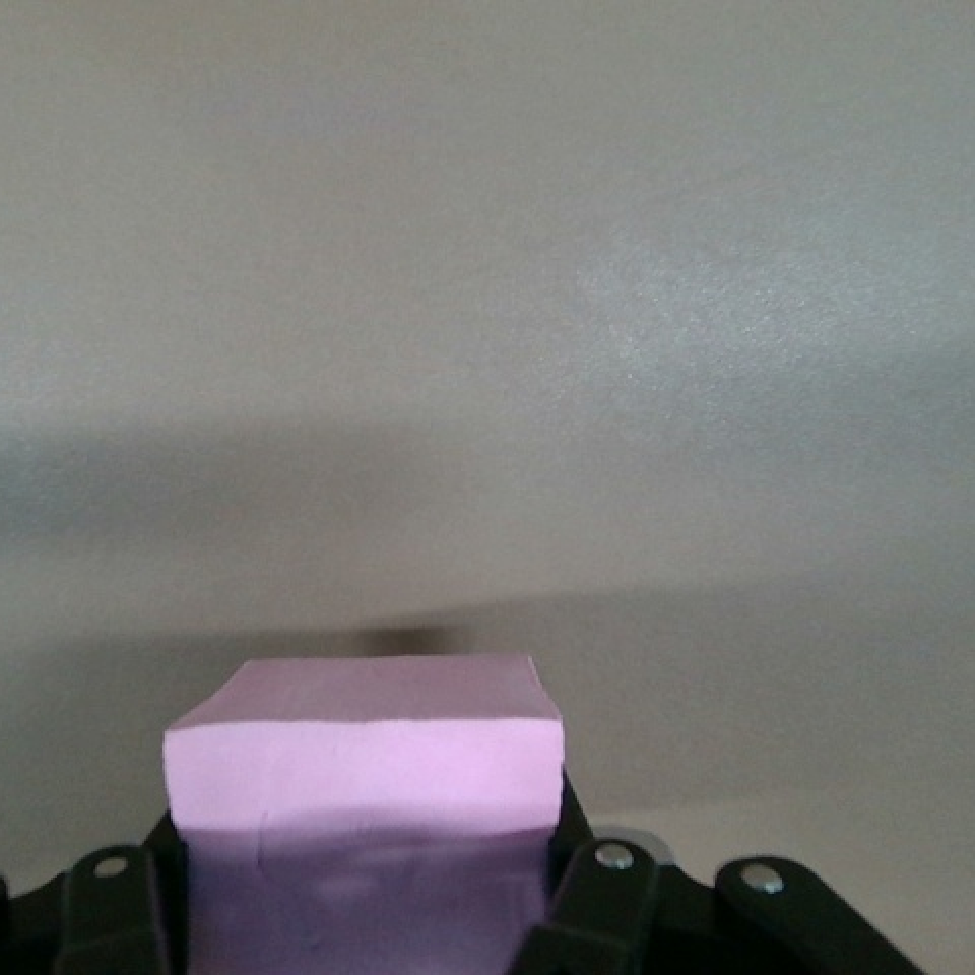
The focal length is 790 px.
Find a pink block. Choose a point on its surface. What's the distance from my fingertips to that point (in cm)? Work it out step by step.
Where the fingertips would meet: at (383, 776), depth: about 16.4 cm
Pink block: at (364, 807), depth: about 11.8 cm
Ahead = object depth - fingertip depth = 11.8 - 16.4 = -4.6 cm
Right of the fingertips: about 0.0 cm
Down from the fingertips: about -1.2 cm
Straight-line distance = sqrt(ahead^2 + right^2 + down^2) = sqrt((-4.6)^2 + 0.0^2 + (-1.2)^2) = 4.8 cm
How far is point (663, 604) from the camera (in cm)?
21.7
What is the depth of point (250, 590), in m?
0.213
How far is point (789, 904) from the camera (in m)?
0.099
